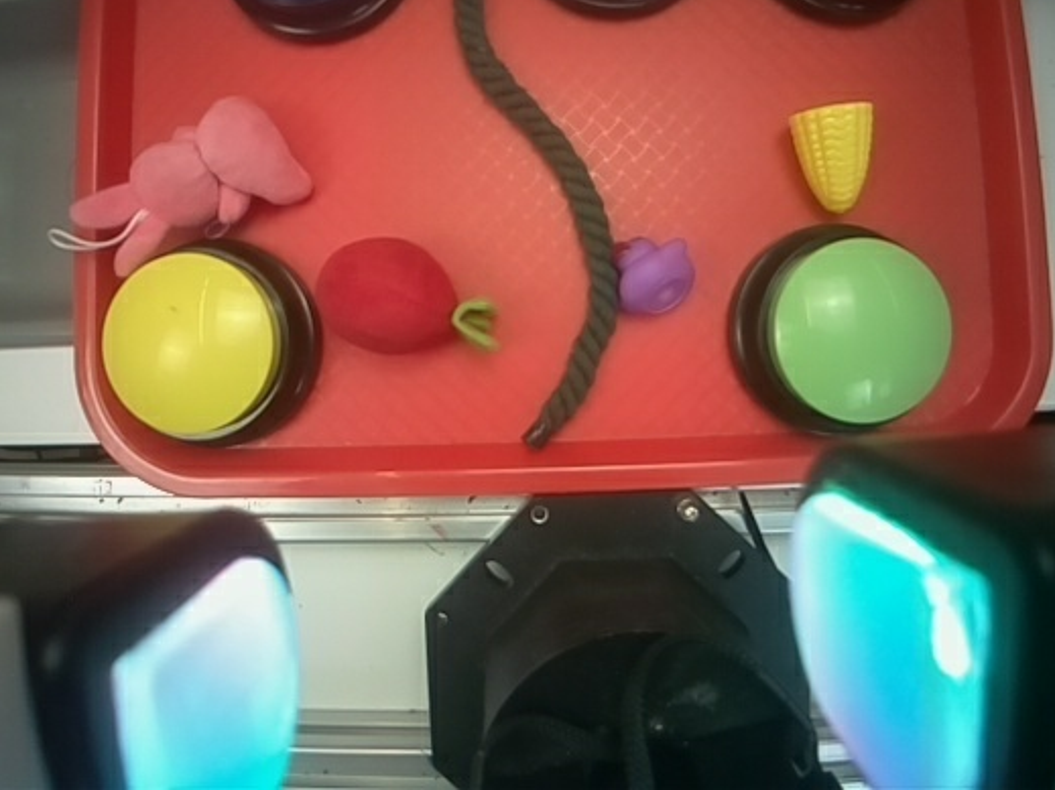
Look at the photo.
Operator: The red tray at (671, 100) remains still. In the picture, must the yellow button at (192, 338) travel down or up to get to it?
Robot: up
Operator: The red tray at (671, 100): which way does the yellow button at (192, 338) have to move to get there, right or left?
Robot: right
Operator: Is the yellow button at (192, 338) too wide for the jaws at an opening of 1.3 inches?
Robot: Yes
